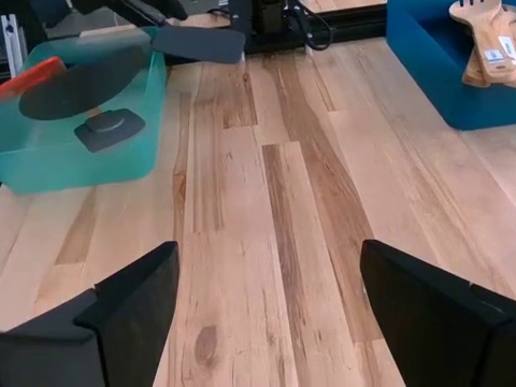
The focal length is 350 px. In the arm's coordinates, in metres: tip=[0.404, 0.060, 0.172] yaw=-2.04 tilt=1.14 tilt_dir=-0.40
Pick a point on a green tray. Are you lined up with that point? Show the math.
Green tray: pixel (65, 151)
Spot straight below the gripper: below the picture
Gap right in the picture ≈ -0.212 m
Gap up in the picture ≈ 0.214 m
Picture right, in the arm's axes = (cos(yaw), sin(yaw)) = (cos(-2.04), sin(-2.04)) = (-0.452, -0.892)
Picture up, in the arm's axes = (-sin(yaw), cos(yaw)) = (0.892, -0.452)
Move = gap right · picture right + gap up · picture up = -0.212 · (-0.452, -0.892) + 0.214 · (0.892, -0.452) = (0.287, 0.092) m
Target = tip + move = (0.404, 0.060) + (0.287, 0.092) = (0.691, 0.152) m
Length of the move = √(0.287² + 0.092²) = 0.301 m
Lined up (within 0.02 m)? 0.301 ≥ 0.02, so no
